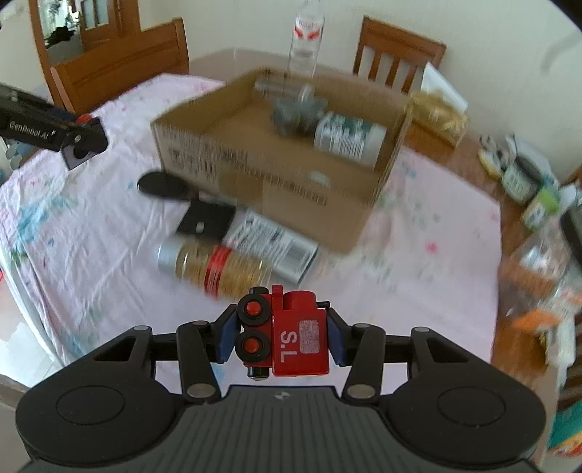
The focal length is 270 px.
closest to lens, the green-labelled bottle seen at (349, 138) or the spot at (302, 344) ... the spot at (302, 344)
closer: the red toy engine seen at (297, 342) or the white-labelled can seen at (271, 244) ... the red toy engine
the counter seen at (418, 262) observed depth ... 27.4 centimetres
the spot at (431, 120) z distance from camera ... 44.1 centimetres
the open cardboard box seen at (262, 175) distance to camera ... 23.6 centimetres
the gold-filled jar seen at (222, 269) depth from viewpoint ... 20.3 centimetres
